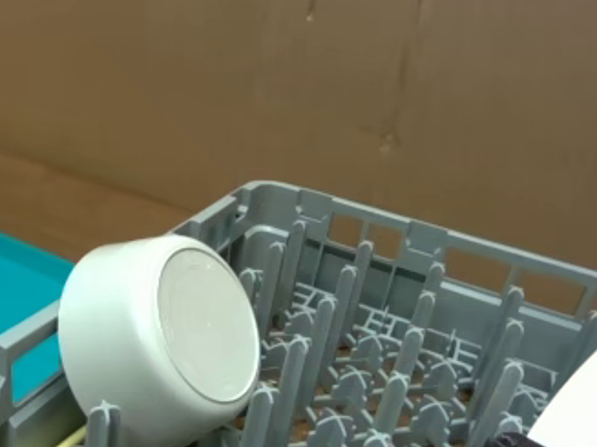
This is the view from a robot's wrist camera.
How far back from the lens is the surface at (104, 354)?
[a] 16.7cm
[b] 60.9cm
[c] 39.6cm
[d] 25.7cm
d
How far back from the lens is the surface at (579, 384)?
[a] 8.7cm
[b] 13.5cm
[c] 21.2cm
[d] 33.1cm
d
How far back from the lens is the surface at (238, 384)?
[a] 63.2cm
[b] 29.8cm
b
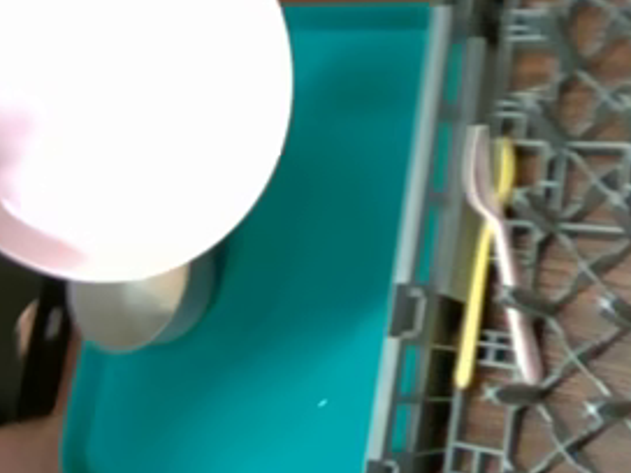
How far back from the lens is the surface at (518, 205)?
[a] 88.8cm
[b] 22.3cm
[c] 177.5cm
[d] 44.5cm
d
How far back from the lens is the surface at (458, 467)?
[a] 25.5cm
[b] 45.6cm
b
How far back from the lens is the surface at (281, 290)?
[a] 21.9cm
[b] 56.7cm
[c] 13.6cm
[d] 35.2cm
b
